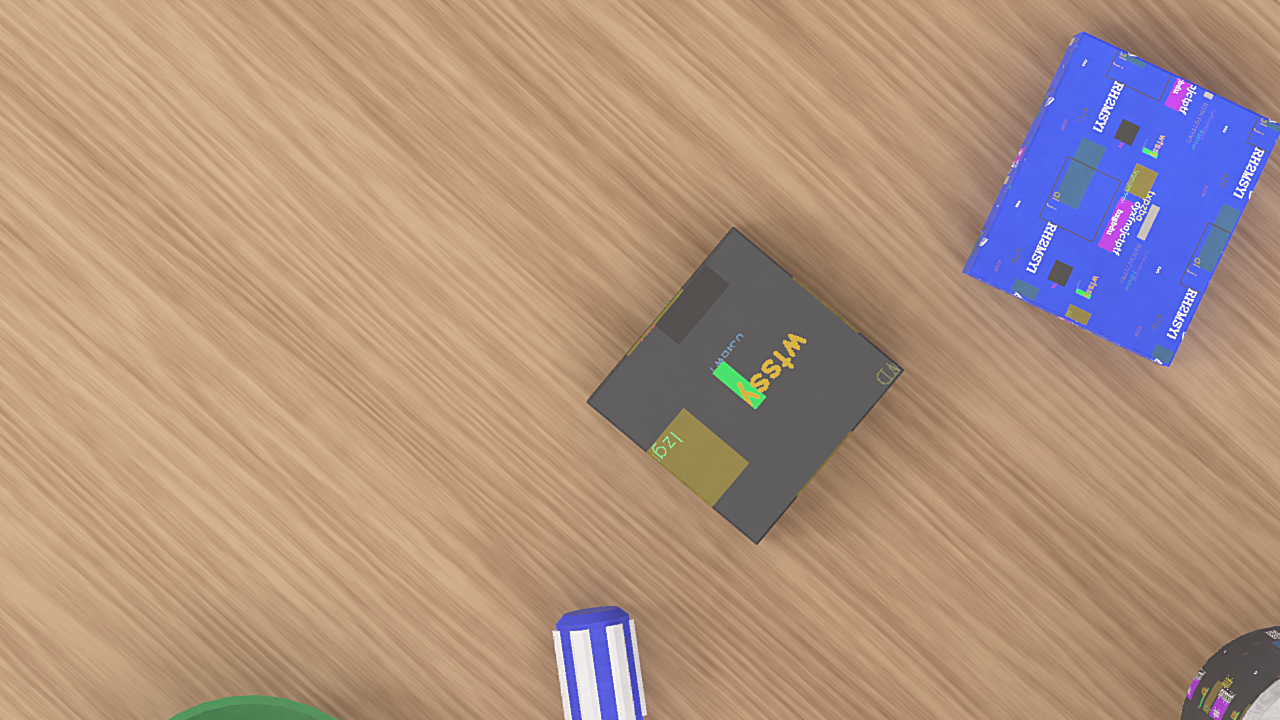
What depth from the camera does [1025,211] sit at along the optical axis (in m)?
1.209

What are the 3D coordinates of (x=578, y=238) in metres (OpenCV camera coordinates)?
(-0.022, -0.043, 1.238)

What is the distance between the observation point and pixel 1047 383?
124.0 cm

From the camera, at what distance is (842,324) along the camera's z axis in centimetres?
121.2

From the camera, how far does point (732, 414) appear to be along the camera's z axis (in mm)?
1214

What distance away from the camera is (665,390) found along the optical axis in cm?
121.3

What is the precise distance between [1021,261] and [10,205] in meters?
0.352

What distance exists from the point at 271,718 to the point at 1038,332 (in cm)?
29.9

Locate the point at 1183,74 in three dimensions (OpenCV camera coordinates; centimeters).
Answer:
(19.0, -10.0, 123.6)

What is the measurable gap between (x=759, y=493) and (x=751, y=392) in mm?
35

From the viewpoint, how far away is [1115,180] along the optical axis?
3.966 feet

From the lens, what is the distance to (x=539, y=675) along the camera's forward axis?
1243 millimetres

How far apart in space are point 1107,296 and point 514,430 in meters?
0.211

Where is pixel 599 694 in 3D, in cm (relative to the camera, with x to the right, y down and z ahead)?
(-1.4, 11.5, 121.7)

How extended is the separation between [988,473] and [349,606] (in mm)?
229

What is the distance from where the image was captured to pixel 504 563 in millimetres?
1242

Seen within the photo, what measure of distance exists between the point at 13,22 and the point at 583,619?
0.945 feet

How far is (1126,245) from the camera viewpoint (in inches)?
47.62
